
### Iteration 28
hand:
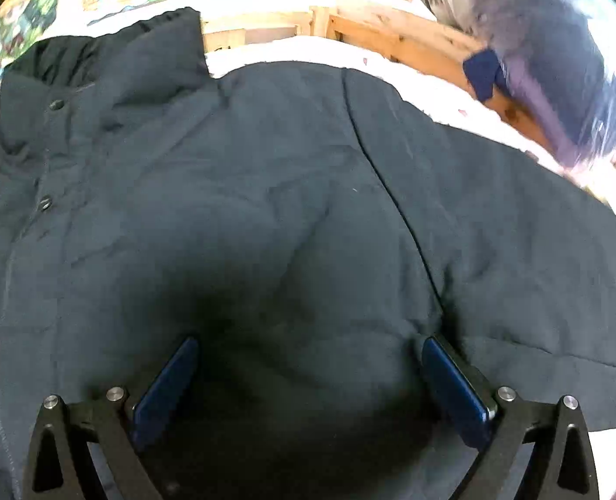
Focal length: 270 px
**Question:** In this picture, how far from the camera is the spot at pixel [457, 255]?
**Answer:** around 0.109 meters

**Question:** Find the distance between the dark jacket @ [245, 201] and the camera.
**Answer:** around 0.121 meters

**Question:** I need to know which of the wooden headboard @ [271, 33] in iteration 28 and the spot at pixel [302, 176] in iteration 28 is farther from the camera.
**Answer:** the wooden headboard @ [271, 33] in iteration 28


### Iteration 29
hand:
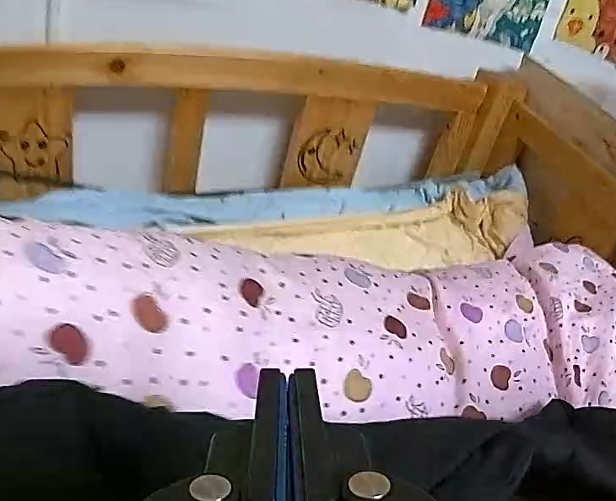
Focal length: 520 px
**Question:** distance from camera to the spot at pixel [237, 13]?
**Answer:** around 0.656 meters


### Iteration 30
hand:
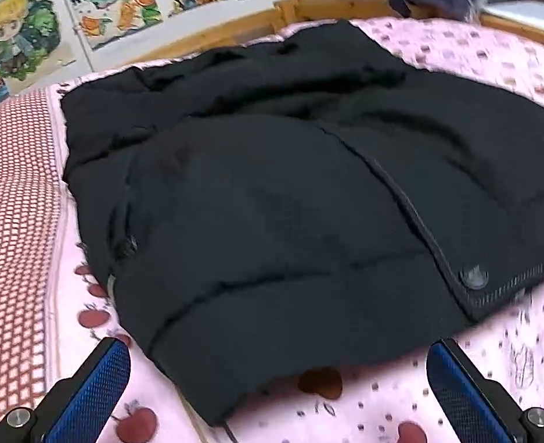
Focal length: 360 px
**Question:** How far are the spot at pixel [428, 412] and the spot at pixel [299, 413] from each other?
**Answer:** around 0.057 meters

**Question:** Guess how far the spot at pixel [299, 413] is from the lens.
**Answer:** around 0.134 meters

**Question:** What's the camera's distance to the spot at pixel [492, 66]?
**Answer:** around 0.393 meters

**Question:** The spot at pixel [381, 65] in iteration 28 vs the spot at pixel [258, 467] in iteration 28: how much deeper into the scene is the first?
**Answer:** around 0.221 meters


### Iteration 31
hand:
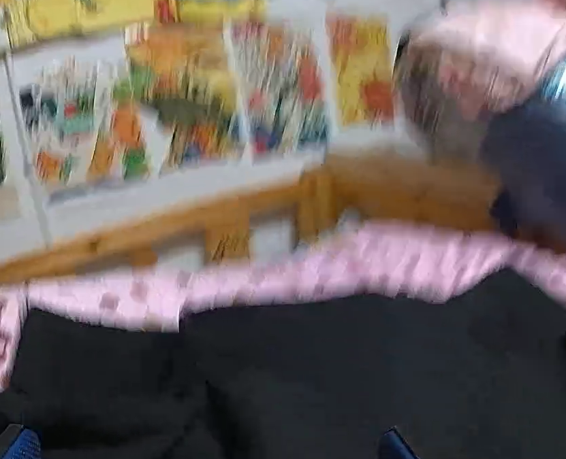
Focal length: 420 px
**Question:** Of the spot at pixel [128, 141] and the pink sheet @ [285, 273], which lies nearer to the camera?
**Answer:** the pink sheet @ [285, 273]

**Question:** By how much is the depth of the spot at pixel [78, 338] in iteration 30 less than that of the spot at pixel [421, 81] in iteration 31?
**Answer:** 0.567 meters

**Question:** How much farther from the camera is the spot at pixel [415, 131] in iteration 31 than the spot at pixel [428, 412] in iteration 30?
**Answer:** 0.787 meters


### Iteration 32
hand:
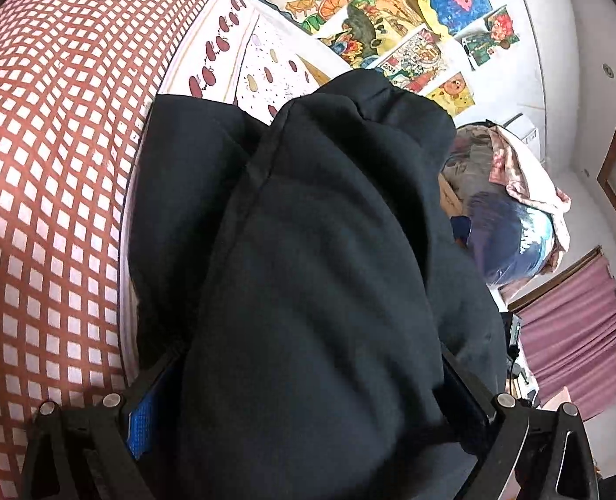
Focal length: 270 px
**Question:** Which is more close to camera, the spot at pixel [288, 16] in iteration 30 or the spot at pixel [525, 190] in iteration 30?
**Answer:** the spot at pixel [525, 190] in iteration 30

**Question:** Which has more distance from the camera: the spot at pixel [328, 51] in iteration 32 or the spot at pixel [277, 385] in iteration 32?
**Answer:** the spot at pixel [328, 51] in iteration 32

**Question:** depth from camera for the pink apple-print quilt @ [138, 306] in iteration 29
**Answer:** around 0.234 meters

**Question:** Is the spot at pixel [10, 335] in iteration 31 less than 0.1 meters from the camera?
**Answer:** no

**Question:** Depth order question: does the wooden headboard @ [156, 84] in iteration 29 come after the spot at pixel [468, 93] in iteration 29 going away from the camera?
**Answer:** no

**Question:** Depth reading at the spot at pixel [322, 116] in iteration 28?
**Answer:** around 0.149 meters

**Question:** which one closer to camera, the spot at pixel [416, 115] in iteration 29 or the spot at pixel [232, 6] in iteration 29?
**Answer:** the spot at pixel [232, 6] in iteration 29

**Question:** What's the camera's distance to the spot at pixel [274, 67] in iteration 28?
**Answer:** around 0.177 meters

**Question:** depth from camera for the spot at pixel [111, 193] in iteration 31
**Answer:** around 0.905 meters

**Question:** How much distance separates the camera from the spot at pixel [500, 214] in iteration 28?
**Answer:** around 0.117 meters

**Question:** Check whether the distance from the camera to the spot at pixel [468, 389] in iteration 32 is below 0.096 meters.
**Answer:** yes

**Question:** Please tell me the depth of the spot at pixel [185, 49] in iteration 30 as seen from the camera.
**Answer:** around 1.057 meters

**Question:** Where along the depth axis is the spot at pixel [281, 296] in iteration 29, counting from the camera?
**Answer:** around 0.289 meters

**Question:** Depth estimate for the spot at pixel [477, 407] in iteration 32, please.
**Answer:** around 0.059 meters

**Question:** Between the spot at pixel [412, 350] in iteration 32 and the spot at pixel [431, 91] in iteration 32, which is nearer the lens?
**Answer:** the spot at pixel [412, 350] in iteration 32

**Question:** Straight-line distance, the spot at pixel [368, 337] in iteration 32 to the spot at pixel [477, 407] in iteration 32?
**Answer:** around 0.043 meters

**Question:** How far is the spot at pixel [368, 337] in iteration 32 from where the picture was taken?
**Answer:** around 0.070 meters

